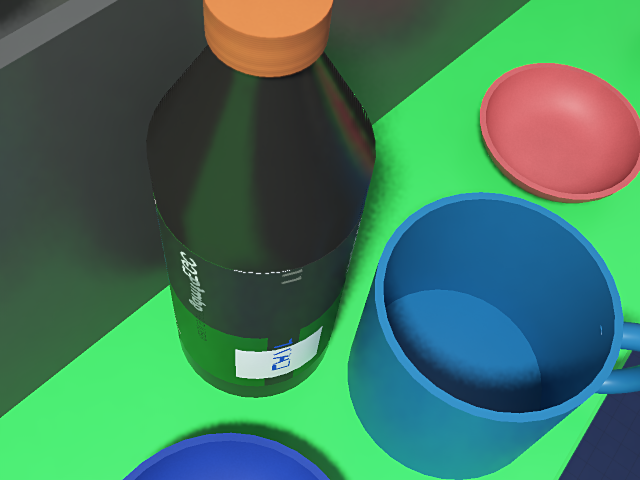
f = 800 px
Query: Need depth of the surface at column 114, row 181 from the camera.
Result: 26.6cm
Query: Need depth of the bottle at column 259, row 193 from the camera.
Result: 20.9cm
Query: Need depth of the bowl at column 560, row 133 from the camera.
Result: 41.3cm
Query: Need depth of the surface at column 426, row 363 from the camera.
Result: 34.5cm
